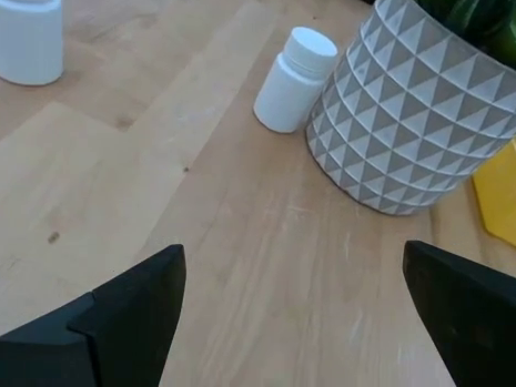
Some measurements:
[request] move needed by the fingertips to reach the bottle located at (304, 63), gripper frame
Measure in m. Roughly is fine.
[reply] Right 0.02 m; up 0.05 m; forward 0.16 m.
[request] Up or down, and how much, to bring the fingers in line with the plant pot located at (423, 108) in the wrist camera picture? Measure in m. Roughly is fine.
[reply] Up 0.03 m.
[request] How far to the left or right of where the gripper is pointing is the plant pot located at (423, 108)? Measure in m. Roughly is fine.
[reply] Right 0.09 m.
